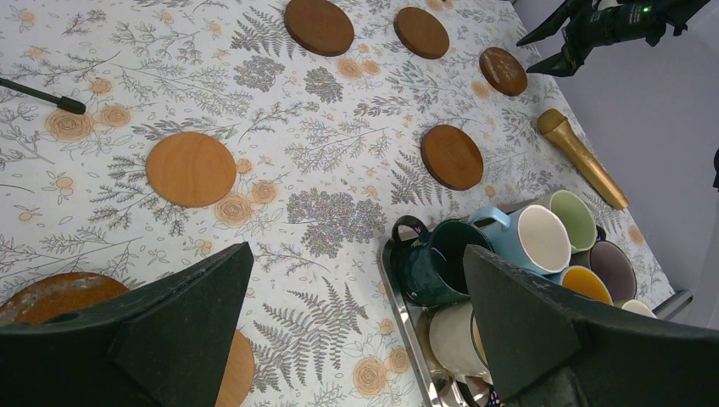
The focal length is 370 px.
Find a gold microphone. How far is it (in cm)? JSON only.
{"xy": [553, 123], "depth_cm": 66.3}
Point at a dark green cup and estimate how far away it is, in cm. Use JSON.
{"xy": [427, 266], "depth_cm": 38.9}
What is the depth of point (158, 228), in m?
0.367
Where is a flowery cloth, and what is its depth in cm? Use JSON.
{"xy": [173, 65], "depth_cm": 44.0}
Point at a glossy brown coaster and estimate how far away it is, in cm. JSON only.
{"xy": [191, 163], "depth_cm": 39.9}
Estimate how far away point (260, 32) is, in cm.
51.3
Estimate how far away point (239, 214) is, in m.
0.405
